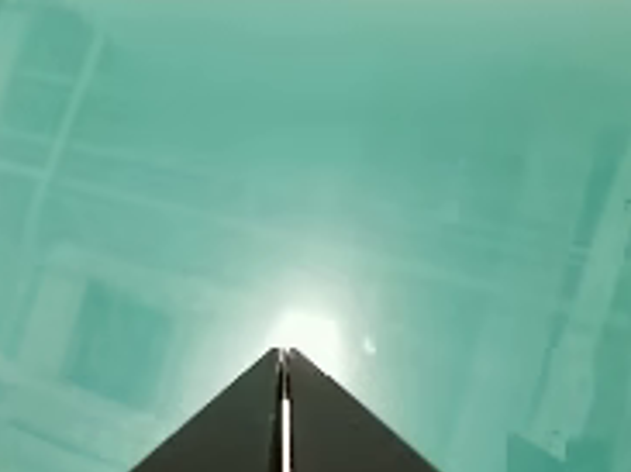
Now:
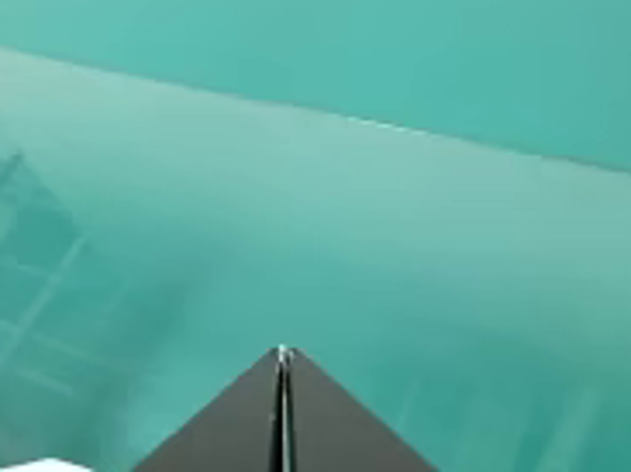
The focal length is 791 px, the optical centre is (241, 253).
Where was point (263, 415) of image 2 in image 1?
on the gripper
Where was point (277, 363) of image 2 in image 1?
on the gripper
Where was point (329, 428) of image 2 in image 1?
on the gripper
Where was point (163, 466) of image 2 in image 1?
on the gripper
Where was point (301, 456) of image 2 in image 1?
on the gripper
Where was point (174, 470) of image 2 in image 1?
on the gripper
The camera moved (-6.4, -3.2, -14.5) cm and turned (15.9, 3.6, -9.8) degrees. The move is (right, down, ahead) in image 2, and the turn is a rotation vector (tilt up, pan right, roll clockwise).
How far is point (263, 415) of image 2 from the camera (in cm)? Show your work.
Match in image 1: it moves with the camera, so can't triangulate
Depth by eye ≈ 13.2 cm
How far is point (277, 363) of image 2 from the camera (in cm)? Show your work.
Match in image 1: it moves with the camera, so can't triangulate
Depth by eye ≈ 15.9 cm
